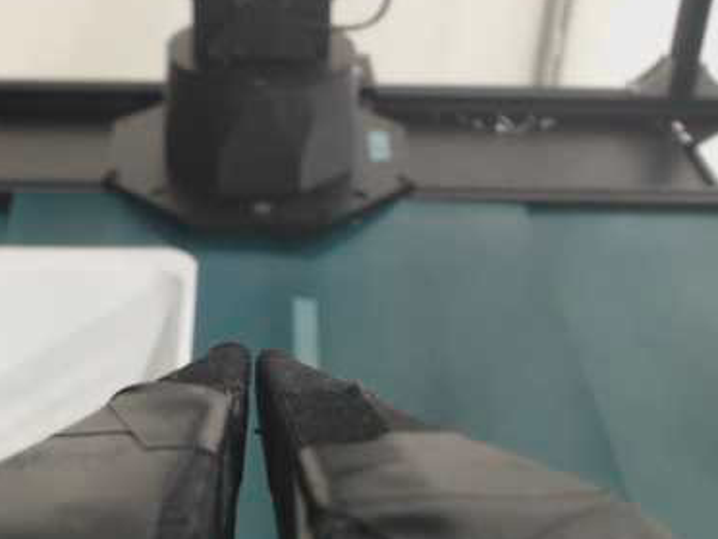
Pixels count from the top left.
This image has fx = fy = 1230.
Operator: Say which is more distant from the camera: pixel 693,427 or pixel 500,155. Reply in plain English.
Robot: My answer is pixel 500,155.
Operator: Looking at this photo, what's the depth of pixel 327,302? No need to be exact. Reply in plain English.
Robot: It's about 0.69 m away.
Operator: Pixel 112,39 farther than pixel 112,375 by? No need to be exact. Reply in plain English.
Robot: Pixel 112,39 is farther by 0.91 m.
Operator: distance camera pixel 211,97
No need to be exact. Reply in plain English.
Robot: I'd say 0.73 m.
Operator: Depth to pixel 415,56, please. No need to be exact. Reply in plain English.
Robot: Approximately 1.46 m.
